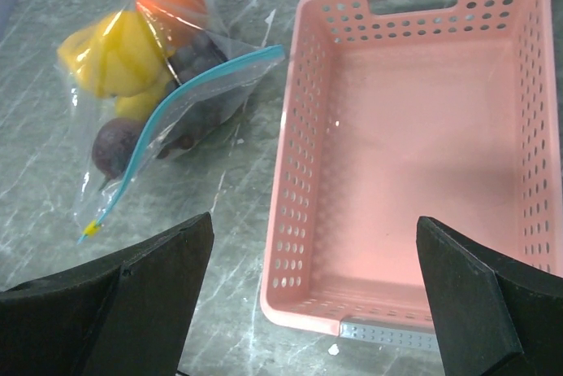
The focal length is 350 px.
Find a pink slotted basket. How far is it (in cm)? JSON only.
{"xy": [290, 172], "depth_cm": 31.1}
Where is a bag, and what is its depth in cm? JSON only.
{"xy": [152, 91], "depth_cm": 36.9}
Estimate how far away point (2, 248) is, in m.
0.48
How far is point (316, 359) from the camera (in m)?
0.33
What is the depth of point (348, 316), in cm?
27.0
